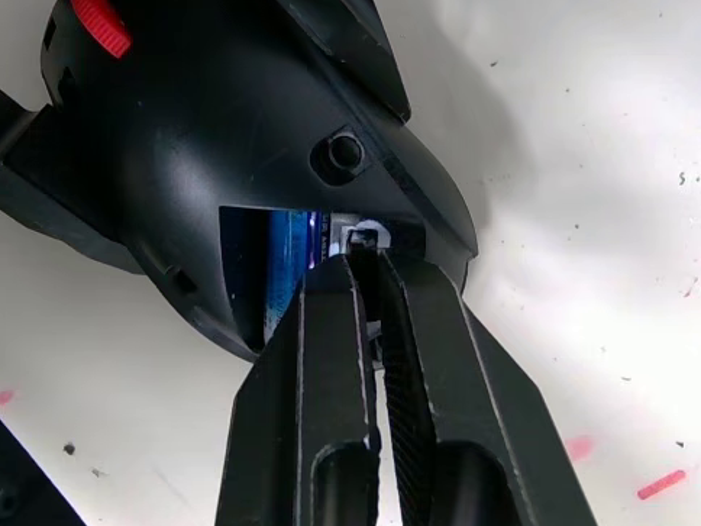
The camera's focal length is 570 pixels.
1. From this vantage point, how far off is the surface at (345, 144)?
105 mm
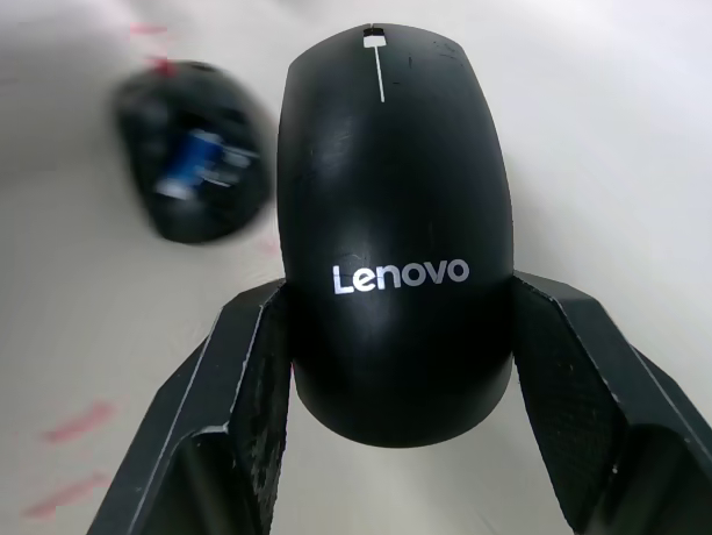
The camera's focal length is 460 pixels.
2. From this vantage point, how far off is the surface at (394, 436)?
85 mm
